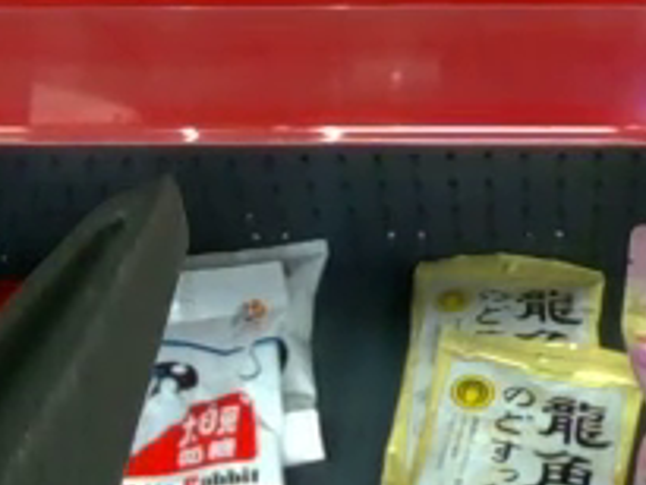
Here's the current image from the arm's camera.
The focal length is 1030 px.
Check if pixel <527, 80> is closer to camera than the yellow packet at <508, 455>.
1) Yes
2) No
Answer: 1
Can you tell if the white packet at <203, 467> is more than 300 millimetres away from the camera?
1) Yes
2) No
Answer: 1
How far is the white packet at <203, 467> away from the yellow packet at <508, 455>?
1) 181 millimetres
2) 827 millimetres
3) 387 millimetres
Answer: 1
the depth at pixel <404, 303>?
1) 2316 millimetres
2) 1303 millimetres
3) 412 millimetres
4) 733 millimetres
Answer: 4
Pixel <527, 80> and pixel <404, 303>: distance?
1) 486 millimetres
2) 932 millimetres
3) 1789 millimetres
4) 253 millimetres
Answer: 1
Depth of pixel <549, 130> from the viewer?
1) 257 millimetres
2) 444 millimetres
Answer: 1
